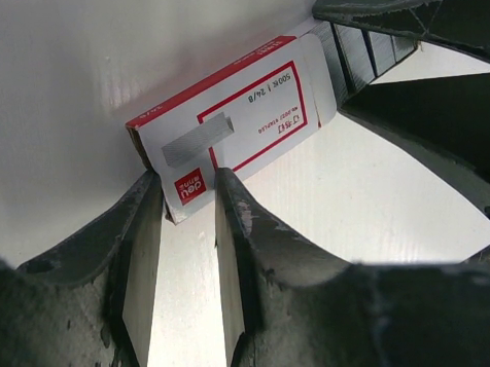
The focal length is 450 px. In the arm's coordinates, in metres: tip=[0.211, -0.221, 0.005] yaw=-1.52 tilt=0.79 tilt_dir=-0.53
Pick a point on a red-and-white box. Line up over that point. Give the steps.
Red-and-white box: at (246, 114)
Where the gripper would land: (185, 177)
Offset right in the image ≈ 0.020 m
Offset up in the image ≈ 0.020 m
Image right, in the arm's axes = (cos(yaw), sin(yaw)) = (cos(-1.52), sin(-1.52)) = (0.051, -0.999)
Image up, in the arm's axes = (-sin(yaw), cos(yaw)) = (0.999, 0.051)
Move = offset right * image right + offset up * image up = 0.020 * (0.051, -0.999) + 0.020 * (0.999, 0.051) = (0.021, -0.019) m
New position = tip + move = (0.211, -0.221) + (0.021, -0.019) = (0.232, -0.240) m
Distance to move = sqrt(0.021^2 + (-0.019)^2) = 0.028 m
Already lined up (within 0.02 m)? 0.028 >= 0.02, so no
